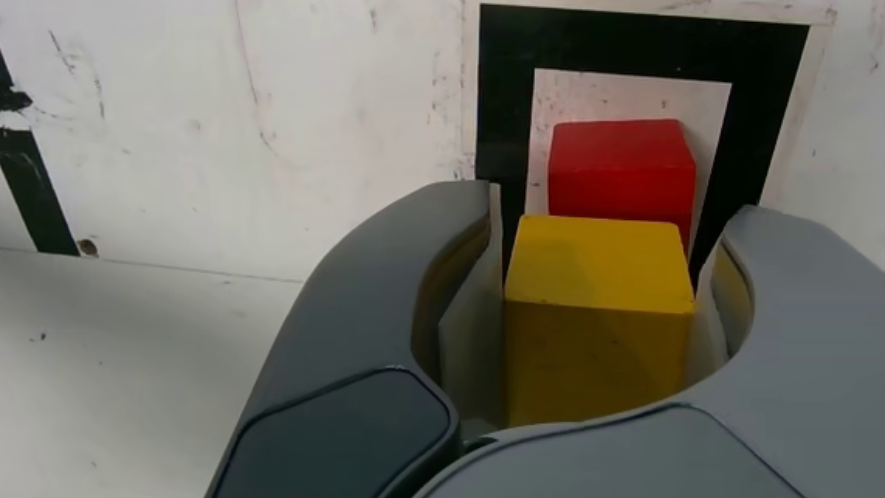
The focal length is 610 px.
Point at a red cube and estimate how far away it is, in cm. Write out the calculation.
Pixel: (623, 169)
Endpoints: (547, 177), (695, 185)
Apparent span = sqrt((695 - 547)^2 + (185 - 177)^2) = 148 px
True span: about 3.8 cm
Distance = focal length * true span / apparent span = 610 * 3.8 / 148 = 15.7 cm
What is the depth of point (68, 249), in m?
0.254
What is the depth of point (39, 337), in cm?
28.4
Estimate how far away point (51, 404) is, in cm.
30.9
